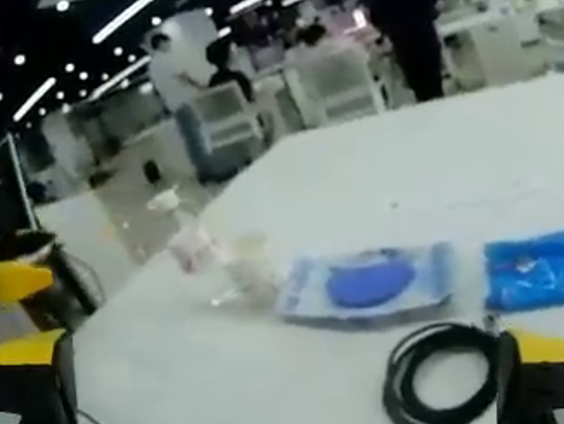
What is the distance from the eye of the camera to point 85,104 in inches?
183.13

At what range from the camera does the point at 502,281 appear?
1.049ft

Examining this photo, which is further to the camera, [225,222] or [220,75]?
[220,75]

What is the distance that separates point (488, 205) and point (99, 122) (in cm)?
542.2

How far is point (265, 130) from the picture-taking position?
3.421 metres

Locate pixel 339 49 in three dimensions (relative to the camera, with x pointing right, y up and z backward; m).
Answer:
(0.415, 1.152, -2.412)

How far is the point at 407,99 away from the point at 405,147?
7.492 feet

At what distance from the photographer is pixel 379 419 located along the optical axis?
27.3cm

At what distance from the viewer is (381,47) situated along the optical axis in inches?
113.92

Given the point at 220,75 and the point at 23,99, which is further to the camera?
the point at 23,99

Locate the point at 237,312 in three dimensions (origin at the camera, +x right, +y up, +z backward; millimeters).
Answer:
(-61, -140, -494)

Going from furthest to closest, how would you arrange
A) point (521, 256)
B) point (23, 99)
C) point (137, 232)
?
point (23, 99)
point (137, 232)
point (521, 256)

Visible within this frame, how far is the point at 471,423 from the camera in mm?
229

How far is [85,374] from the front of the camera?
0.466 meters

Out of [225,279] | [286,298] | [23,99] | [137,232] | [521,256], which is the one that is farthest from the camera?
[23,99]

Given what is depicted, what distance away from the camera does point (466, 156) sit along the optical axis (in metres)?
0.622

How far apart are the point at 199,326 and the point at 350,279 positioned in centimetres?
22.0

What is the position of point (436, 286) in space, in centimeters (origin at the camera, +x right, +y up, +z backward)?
(16.3, -8.1, -36.0)

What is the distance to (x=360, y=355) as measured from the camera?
34.8cm

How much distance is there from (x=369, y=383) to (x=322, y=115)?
2602 millimetres

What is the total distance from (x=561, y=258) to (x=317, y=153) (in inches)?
29.60

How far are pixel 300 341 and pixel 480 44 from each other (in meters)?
3.003

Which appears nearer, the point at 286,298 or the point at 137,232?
the point at 286,298
